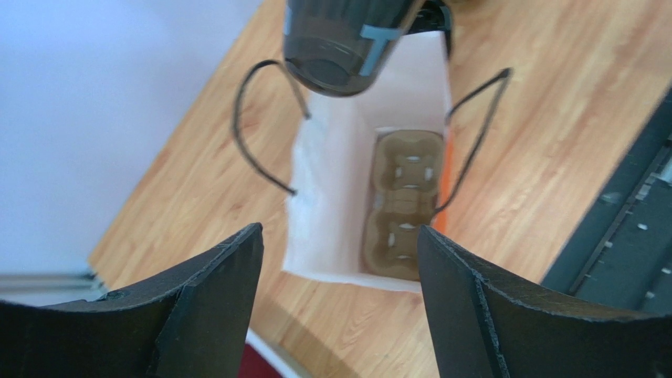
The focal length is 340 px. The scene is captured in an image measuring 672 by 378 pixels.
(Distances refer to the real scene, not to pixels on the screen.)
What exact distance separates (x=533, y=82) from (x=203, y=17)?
0.587m

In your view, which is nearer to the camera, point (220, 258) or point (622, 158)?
point (220, 258)

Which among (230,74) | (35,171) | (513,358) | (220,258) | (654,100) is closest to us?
(513,358)

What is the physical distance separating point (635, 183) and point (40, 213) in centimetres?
93.0

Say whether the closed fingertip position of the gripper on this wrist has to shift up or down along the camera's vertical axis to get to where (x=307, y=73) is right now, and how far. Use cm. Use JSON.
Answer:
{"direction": "up", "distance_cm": 9.1}

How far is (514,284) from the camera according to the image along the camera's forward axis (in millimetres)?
84

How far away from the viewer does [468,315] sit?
89 mm

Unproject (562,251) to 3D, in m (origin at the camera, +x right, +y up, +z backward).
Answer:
(0.295, -0.078, -0.449)

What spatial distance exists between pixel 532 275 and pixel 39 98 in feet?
2.481

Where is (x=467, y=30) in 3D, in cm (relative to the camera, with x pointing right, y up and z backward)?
(20.9, 26.7, -55.8)

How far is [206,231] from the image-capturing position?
632 mm

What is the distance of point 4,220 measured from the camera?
1.829ft

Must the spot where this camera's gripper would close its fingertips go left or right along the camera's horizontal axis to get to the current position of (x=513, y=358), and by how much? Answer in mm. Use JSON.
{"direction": "right", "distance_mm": 35}

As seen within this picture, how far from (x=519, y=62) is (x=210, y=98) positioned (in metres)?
0.573

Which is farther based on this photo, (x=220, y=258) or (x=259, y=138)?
(x=259, y=138)

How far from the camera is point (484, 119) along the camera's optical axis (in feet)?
1.698

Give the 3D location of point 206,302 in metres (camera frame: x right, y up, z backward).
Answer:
(-0.035, -0.028, -0.087)

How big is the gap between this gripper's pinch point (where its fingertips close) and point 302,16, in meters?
0.122

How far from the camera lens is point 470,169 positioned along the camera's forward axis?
50.8 centimetres

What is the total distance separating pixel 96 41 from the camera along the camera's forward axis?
0.528 meters

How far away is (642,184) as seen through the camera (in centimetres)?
43.5

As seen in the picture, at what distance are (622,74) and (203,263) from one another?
601mm

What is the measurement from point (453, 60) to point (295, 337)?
0.512m

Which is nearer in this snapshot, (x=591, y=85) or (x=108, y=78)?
(x=591, y=85)

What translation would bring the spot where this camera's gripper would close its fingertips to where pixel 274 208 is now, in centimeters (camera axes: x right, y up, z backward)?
(-11.6, -1.0, -44.8)

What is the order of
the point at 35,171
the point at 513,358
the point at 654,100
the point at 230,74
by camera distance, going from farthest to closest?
the point at 230,74
the point at 35,171
the point at 654,100
the point at 513,358

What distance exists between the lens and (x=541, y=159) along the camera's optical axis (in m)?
0.479
